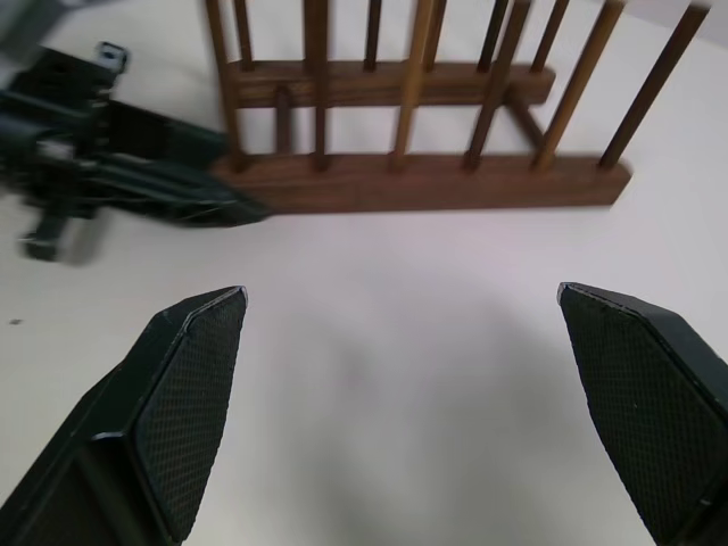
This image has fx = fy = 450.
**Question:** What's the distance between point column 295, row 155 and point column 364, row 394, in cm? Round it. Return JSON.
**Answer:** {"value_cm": 12}

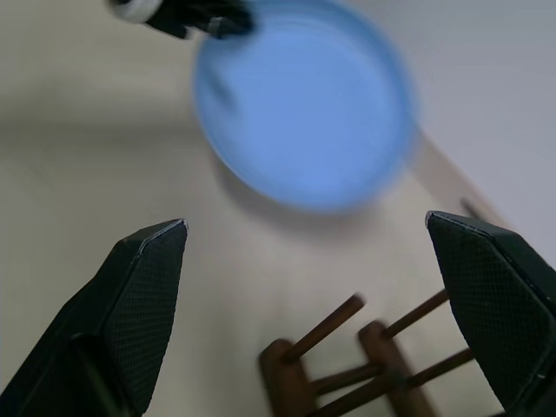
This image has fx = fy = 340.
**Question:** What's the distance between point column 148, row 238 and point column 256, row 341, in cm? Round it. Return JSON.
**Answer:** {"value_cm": 18}

